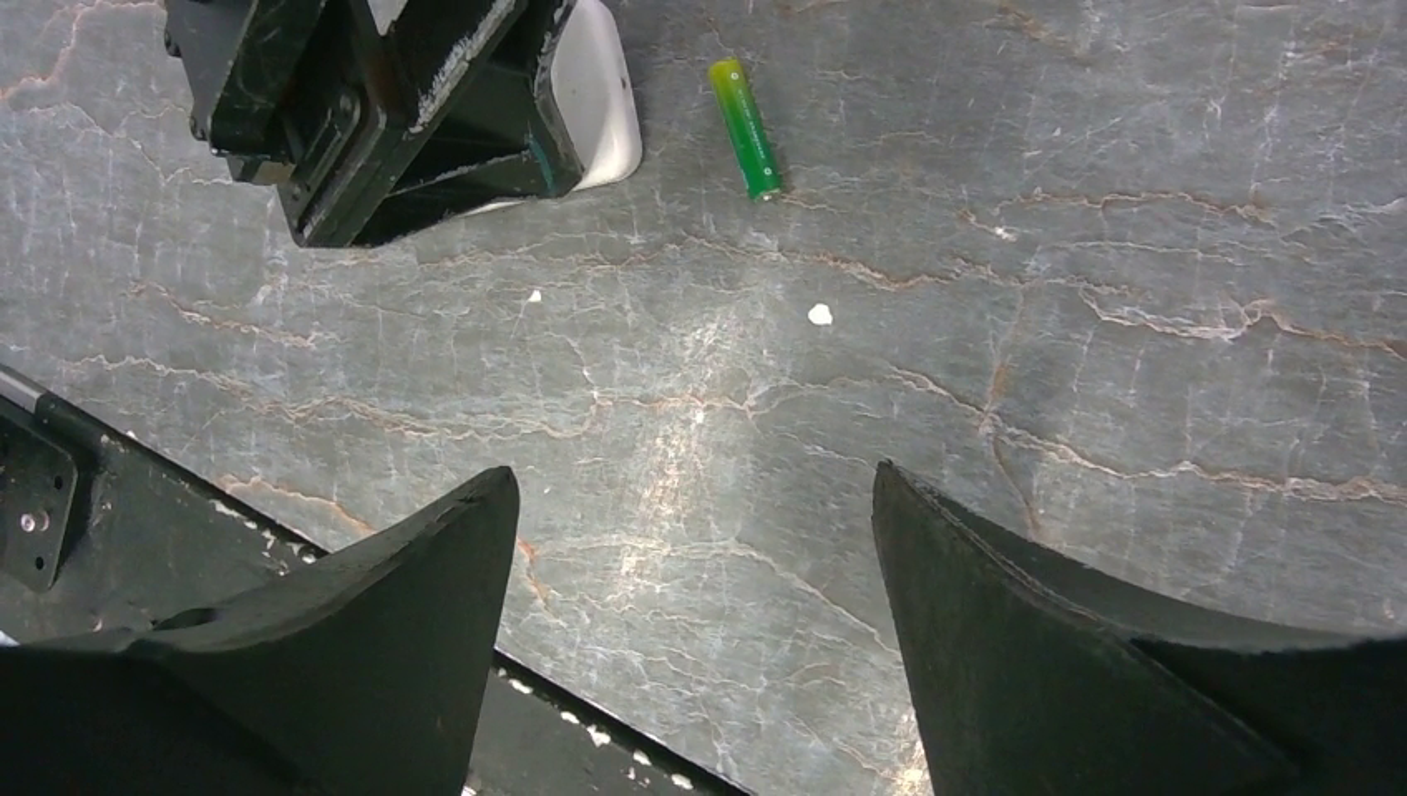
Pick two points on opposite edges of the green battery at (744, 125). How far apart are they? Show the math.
True span ≈ 4.5 cm
Endpoints: (722, 60), (769, 199)
Apparent span = √((769 − 722)² + (199 − 60)²) = 147 px
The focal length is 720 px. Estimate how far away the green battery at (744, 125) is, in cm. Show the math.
Distance from the camera = focal length × true span ÷ apparent span = 720 × 4.5 ÷ 147 = 22.0 cm
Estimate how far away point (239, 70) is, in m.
0.13
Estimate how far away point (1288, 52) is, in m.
0.18
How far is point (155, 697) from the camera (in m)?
0.05
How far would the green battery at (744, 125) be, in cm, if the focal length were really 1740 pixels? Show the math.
Distance from the camera = focal length × true span ÷ apparent span = 1740 × 4.5 ÷ 147 = 53.3 cm
